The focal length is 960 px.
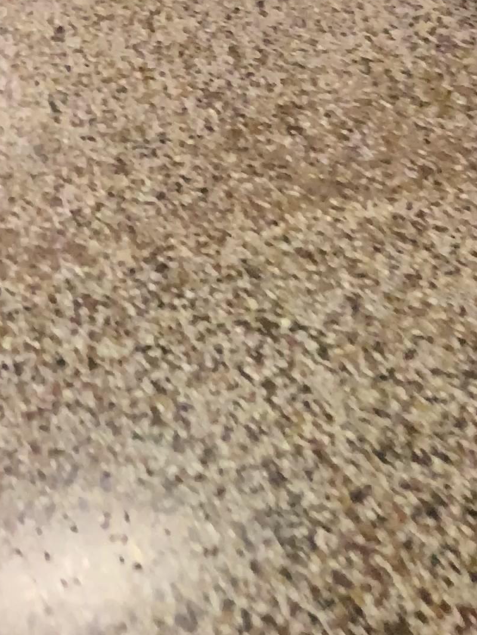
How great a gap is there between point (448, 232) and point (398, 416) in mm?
532

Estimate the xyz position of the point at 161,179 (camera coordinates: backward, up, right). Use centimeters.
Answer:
(-207, 29, -16)

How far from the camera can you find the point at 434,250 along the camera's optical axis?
75.3 inches

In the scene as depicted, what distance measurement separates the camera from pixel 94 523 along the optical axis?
4.59ft

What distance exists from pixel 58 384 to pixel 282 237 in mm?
575

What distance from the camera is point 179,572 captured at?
4.41ft

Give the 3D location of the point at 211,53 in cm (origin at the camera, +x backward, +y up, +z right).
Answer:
(-248, 66, -7)

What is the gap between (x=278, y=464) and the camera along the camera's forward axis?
1.49m

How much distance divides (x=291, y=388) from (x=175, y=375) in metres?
0.20

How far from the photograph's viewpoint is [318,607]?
1.31m

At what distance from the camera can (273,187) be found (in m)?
2.05

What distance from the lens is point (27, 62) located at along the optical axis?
2.43m

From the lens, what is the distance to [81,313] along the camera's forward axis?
174 centimetres

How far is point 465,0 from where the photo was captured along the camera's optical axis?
2757mm

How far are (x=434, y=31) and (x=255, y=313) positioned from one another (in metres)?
1.24

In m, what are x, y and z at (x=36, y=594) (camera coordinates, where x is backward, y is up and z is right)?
(-1.31, -0.38, -0.28)
